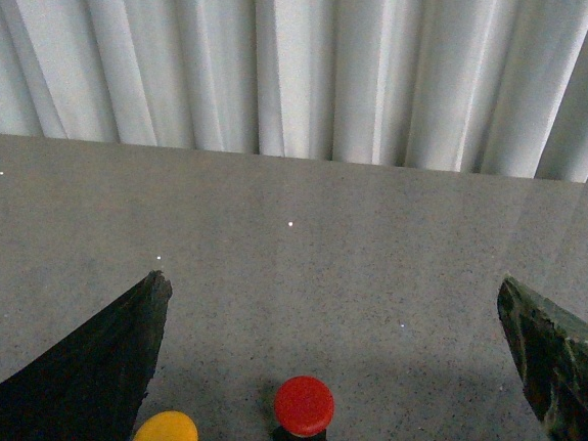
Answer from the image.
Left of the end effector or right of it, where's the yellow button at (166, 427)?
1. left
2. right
1. left

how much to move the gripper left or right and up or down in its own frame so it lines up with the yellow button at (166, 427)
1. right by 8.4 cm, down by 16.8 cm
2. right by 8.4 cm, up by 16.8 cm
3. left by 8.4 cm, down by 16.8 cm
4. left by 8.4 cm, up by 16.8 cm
3. left by 8.4 cm, down by 16.8 cm

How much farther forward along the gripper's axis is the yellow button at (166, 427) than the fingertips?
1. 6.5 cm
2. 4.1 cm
1. 6.5 cm

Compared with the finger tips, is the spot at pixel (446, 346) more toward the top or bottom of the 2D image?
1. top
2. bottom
2. bottom

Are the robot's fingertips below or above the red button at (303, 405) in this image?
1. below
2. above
2. above

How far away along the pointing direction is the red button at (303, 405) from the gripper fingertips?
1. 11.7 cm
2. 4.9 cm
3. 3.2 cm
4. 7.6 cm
4. 7.6 cm

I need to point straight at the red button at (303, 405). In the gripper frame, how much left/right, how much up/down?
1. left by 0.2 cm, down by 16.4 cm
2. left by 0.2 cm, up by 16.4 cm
1. left by 0.2 cm, down by 16.4 cm

